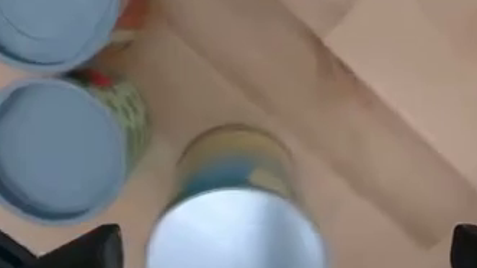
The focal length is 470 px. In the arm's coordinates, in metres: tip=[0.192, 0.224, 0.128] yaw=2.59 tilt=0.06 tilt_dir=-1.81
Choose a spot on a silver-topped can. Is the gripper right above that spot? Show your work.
Silver-topped can: at (235, 265)
Spot straight below the gripper: (276, 117)
Error right in the picture ≈ -0.017 m
Error up in the picture ≈ -0.034 m
Picture right, in the arm's axes = (cos(yaw), sin(yaw)) = (cos(2.59), sin(2.59)) = (-0.852, 0.524)
Picture up, in the arm's axes = (-sin(yaw), cos(yaw)) = (-0.524, -0.852)
Move = error right × picture right + error up × picture up = -0.017 × (-0.852, 0.524) + (-0.034) × (-0.524, -0.852) = (0.032, 0.020) m
Goal = tip + move = (0.192, 0.224) + (0.032, 0.020) = (0.224, 0.244) m
Length of the move = √(0.032² + 0.020²) = 0.038 m
Lined up (within 0.02 m)? 0.038 ≥ 0.02, so no
